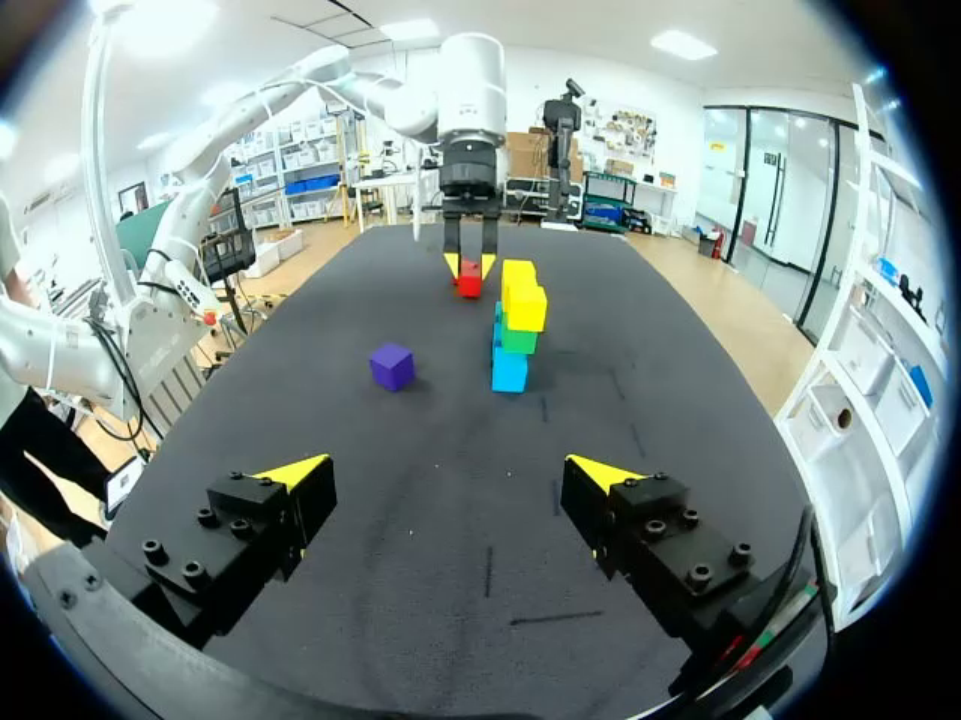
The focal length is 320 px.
The distance separating the blue cube at <508, 378> and the yellow cube at <526, 308> is roughly 69 millimetres.
Side to side, the width of the small purple cube at <392, 360> is about 40 millimetres.
To fit around the yellow cube at <526, 308>, the fingers should spread 33 millimetres.
